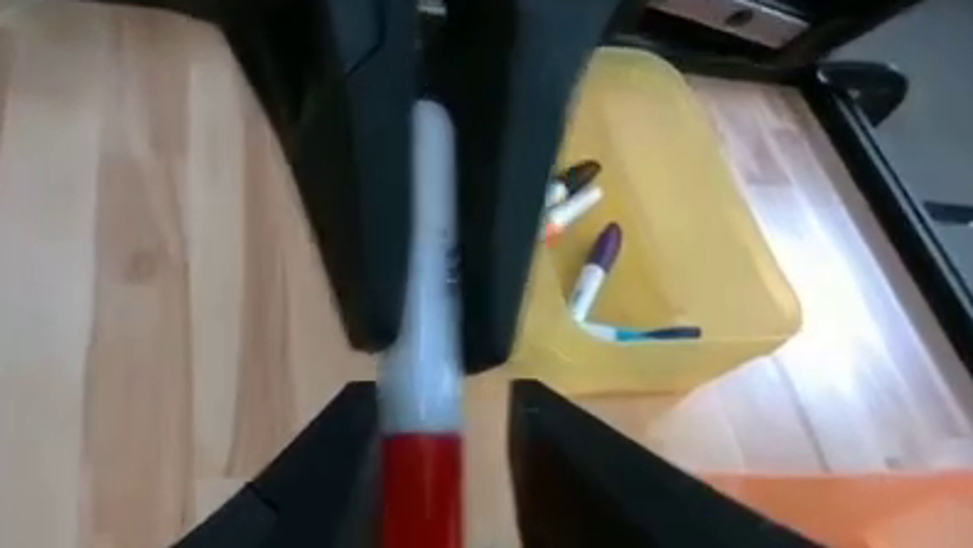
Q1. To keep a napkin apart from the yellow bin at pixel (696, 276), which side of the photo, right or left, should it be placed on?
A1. left

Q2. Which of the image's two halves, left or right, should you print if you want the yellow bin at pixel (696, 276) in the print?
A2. right

